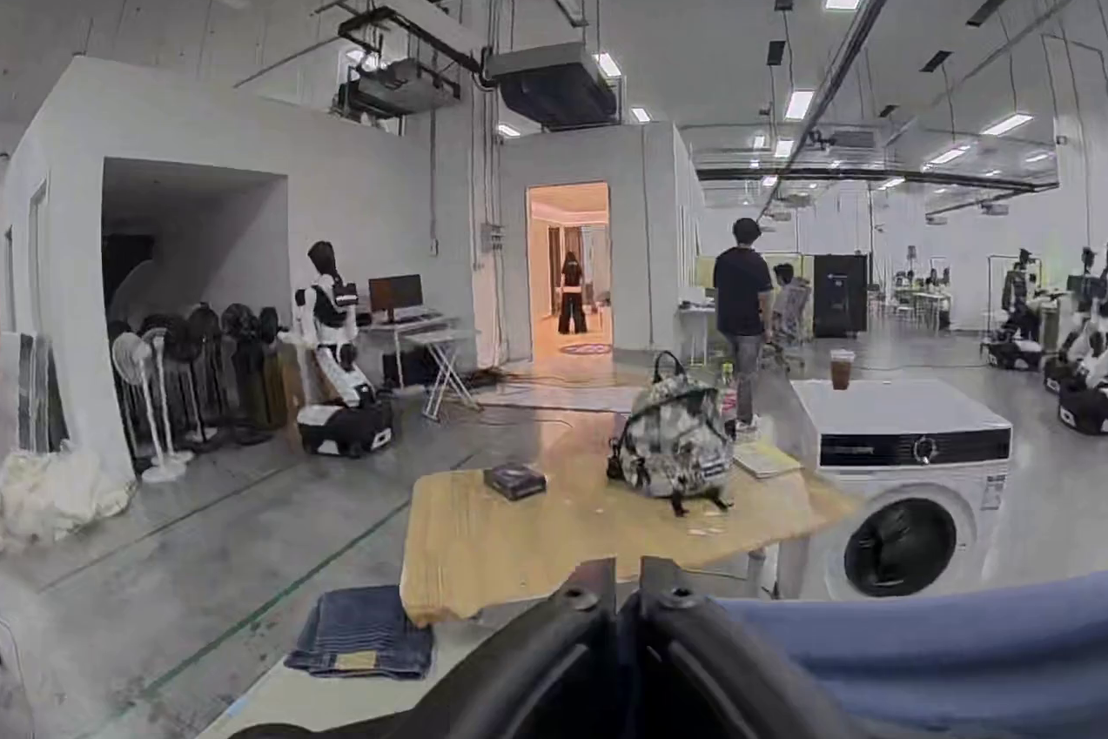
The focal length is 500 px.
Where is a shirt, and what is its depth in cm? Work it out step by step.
Location: (742, 271)
Edges: (742, 246), (742, 335)
Size in pixels = 335 - 246 = 89 px
True size ≈ 68.2 cm
Depth = focal length × true size / size in pixels = 500 × 68.2 / 89 = 383.1 cm
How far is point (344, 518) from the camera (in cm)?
236.9
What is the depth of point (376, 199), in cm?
513.2
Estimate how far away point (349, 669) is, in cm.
67.2
